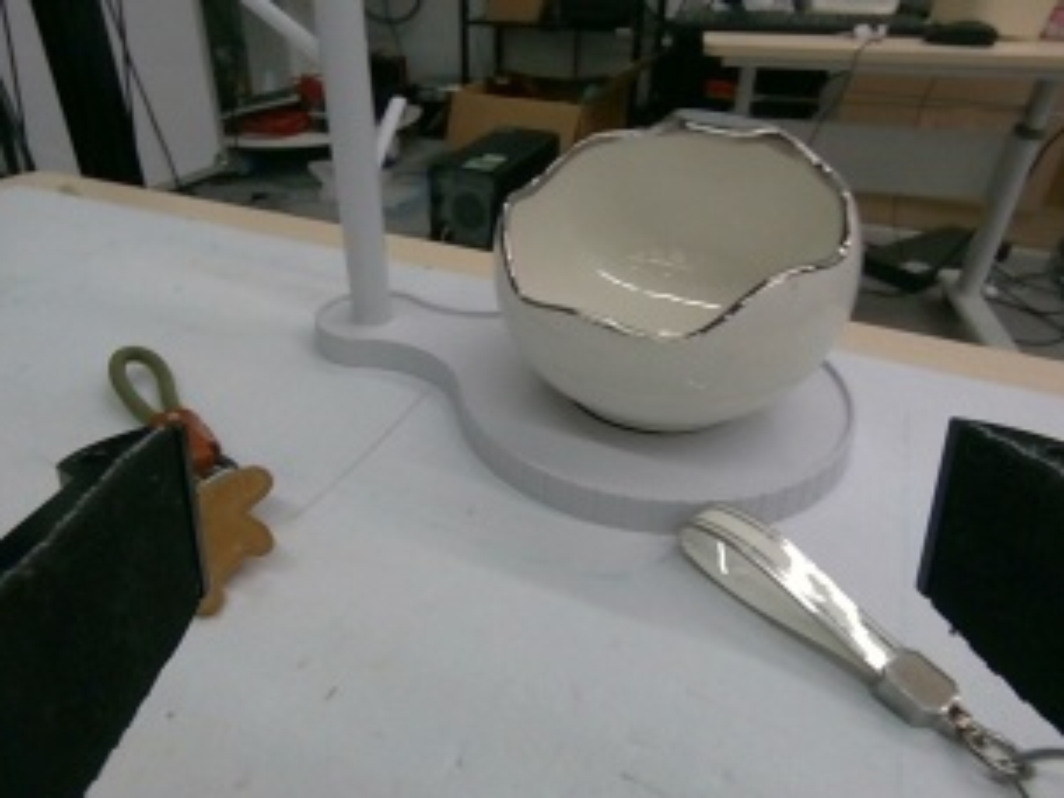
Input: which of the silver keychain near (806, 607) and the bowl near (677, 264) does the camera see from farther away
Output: The bowl
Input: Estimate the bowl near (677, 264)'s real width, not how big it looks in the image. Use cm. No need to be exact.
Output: 12 cm
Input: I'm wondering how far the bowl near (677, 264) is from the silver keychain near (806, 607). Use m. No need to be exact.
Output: 0.16 m
